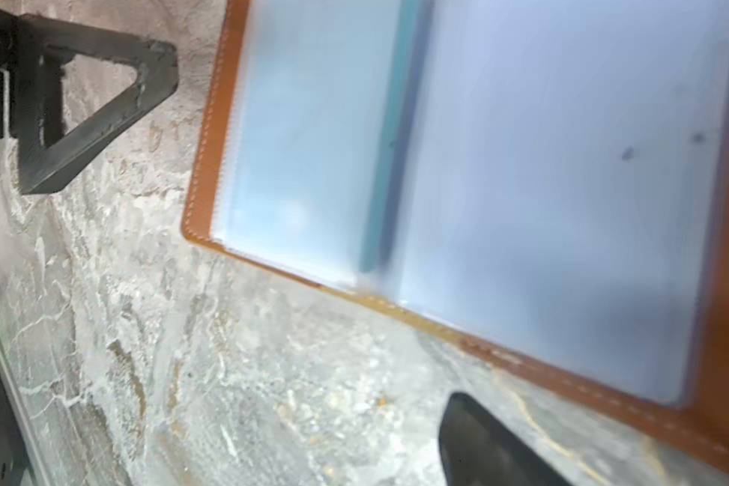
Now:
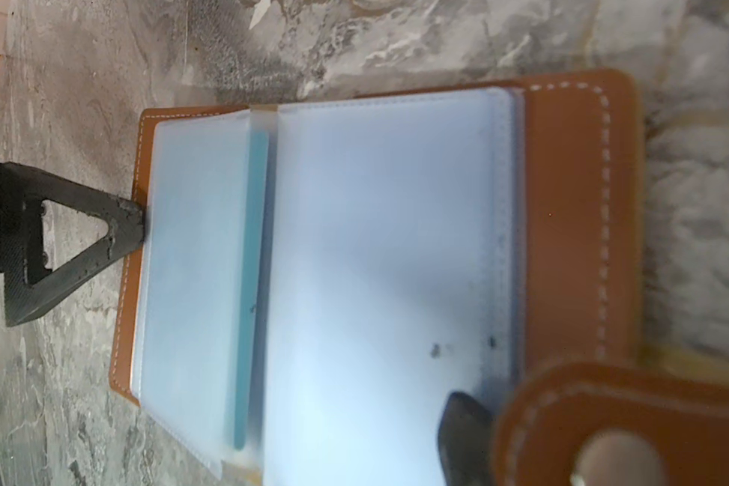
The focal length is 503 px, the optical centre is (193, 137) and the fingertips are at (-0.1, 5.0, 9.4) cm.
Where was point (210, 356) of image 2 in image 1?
[333, 190]
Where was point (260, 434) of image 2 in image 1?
[392, 258]
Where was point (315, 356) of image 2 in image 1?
[474, 172]
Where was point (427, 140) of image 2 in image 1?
out of view
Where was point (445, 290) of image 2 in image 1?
[652, 94]
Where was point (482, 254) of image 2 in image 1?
[699, 60]
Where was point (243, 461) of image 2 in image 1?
[368, 283]
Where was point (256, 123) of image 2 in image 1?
out of view
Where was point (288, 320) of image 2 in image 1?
[441, 145]
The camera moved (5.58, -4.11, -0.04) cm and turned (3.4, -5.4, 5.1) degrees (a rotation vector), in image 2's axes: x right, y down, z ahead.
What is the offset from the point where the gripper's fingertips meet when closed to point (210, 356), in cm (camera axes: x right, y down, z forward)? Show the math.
Match in image 1: (333, 190)
Lens distortion: small
With the camera's turn undone = (333, 190) rotated by (-3.4, 5.4, -5.1) degrees = (393, 207)
Disparity in x = 393 − 210 = 183 px
Pixels from centre = 393 − 193 = 200 px
Depth = (focal length × move right − pixels from centre × move ahead) / disparity = (503 × 5.58 − 200 × (-0.04)) / 183 = (2806.74 − (-8)) / 183 = 2814.74 / 183 = 15.4 cm
Right of the camera ≈ 0.5 cm
Down from the camera ≈ 6.3 cm
Offset = (right, down, depth) − fingertips = (0.5, 6.3, 15.4) − (-0.1, 5.0, 9.4) = (0.6, 1.3, 6.0) cm
Would the fingertips close on that exact spot? no
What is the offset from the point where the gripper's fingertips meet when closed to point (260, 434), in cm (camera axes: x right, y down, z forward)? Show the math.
Match in image 1: (392, 258)
Lens distortion: small
With the camera's turn undone = (392, 258) rotated by (-3.4, 5.4, -5.1) degrees = (465, 275)
Disparity in x = 465 − 260 = 205 px
Pixels from centre = 465 − 193 = 272 px
Depth = (focal length × move right − pixels from centre × move ahead) / disparity = (503 × 5.58 − 272 × (-0.04)) / 205 = (2806.74 − (-10.88)) / 205 = 2817.62 / 205 = 13.7 cm
Right of the camera ≈ 1.9 cm
Down from the camera ≈ 7.6 cm
Offset = (right, down, depth) − fingertips = (1.9, 7.6, 13.7) − (-0.1, 5.0, 9.4) = (2.0, 2.6, 4.3) cm
Would the fingertips close on that exact spot? no
